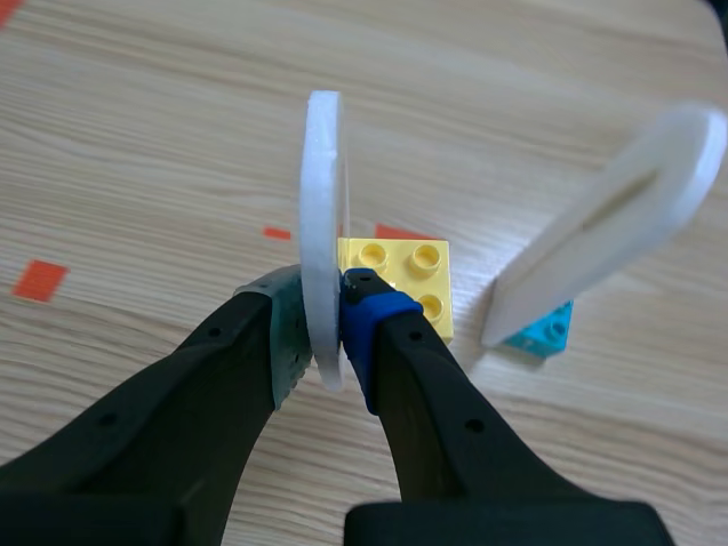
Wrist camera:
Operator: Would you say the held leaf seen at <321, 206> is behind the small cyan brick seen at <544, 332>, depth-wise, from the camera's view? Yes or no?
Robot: no
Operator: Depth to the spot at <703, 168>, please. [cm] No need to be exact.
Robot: about 11 cm
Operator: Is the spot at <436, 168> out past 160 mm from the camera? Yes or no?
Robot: yes
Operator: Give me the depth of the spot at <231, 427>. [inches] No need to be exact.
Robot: about 3 in
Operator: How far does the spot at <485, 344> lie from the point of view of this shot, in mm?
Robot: about 239 mm
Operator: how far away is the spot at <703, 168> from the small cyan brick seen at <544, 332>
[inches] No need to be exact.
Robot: about 5 in
